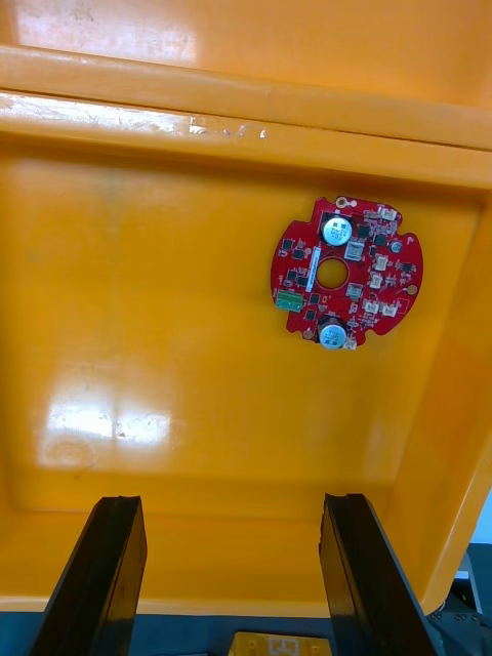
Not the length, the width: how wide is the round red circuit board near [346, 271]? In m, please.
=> 0.092 m or so.
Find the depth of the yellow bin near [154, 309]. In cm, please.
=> About 25.6 cm.
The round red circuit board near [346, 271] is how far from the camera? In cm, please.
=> 24.6 cm.
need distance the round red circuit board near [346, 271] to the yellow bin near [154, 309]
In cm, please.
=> I get 12.2 cm.
